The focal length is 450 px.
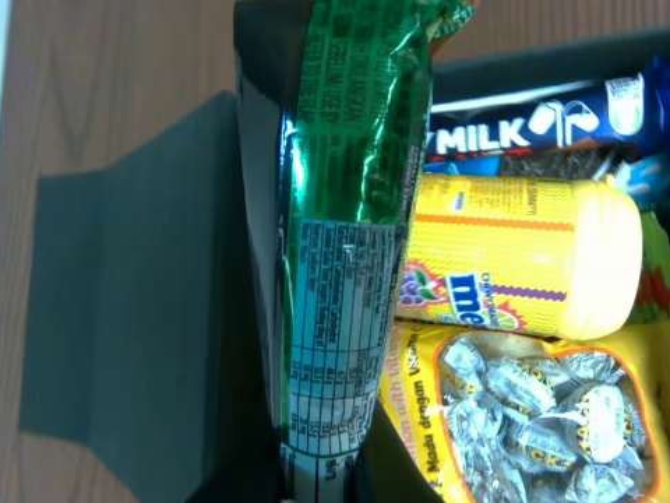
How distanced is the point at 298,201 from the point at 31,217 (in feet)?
1.276

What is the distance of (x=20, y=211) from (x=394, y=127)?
41.0 cm

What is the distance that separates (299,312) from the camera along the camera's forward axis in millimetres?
60

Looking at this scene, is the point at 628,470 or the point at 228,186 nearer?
the point at 628,470

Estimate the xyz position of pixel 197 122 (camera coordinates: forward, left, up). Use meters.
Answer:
(0.216, 0.067, 0.062)

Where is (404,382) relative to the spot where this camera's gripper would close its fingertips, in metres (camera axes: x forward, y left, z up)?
(0.080, -0.032, -0.016)

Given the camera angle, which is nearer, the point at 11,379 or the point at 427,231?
the point at 427,231

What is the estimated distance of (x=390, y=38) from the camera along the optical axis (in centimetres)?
6.2

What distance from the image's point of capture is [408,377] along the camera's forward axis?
175mm

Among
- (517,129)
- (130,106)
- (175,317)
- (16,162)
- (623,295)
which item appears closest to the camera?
(623,295)

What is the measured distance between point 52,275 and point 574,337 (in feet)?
1.164

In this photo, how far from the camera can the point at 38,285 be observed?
34.8cm

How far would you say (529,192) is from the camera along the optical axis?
153 mm

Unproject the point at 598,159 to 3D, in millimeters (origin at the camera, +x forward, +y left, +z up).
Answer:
(164, -93, 32)

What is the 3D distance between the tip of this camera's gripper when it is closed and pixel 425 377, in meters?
0.089

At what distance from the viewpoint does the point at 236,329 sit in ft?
0.618

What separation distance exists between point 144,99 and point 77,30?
0.357 feet

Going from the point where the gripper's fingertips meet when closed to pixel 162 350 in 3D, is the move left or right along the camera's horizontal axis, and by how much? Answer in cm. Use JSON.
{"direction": "left", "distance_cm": 8.2}

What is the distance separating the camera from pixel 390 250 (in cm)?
6.1

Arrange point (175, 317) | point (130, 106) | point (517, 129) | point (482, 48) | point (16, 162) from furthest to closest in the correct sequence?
point (16, 162)
point (130, 106)
point (482, 48)
point (175, 317)
point (517, 129)

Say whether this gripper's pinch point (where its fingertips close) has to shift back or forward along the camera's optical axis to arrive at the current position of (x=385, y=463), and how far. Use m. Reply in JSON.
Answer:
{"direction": "back", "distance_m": 0.032}

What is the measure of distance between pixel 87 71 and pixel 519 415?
0.384 m

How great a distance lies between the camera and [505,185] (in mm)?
158

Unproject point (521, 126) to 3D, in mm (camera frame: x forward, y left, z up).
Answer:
(165, -66, 45)

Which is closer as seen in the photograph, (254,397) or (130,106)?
(254,397)

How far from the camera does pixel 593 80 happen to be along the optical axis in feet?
0.540

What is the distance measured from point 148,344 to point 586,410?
0.203 meters
